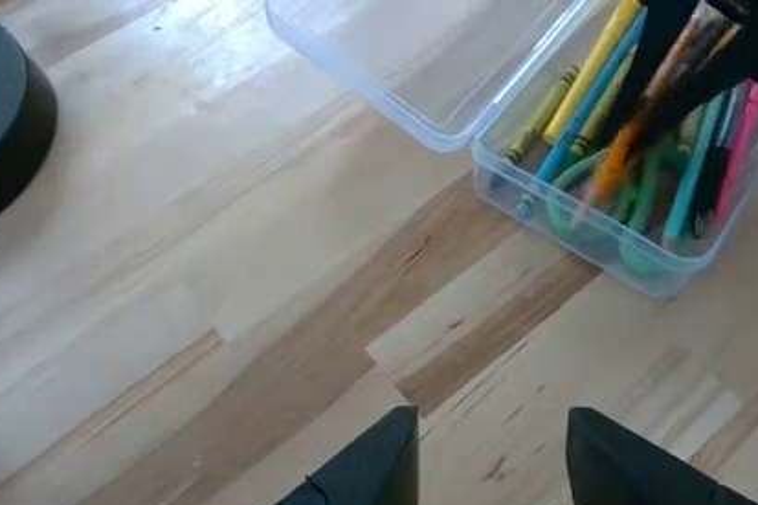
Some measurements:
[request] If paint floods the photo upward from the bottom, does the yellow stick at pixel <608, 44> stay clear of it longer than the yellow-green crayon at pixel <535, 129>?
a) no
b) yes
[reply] b) yes
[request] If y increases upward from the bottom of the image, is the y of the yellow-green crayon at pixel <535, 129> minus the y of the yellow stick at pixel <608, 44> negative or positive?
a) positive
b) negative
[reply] b) negative
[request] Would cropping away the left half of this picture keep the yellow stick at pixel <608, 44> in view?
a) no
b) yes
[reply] b) yes
